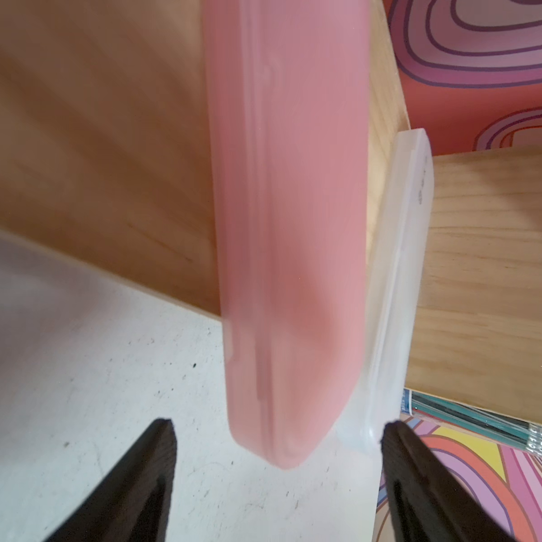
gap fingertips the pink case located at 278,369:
24 mm
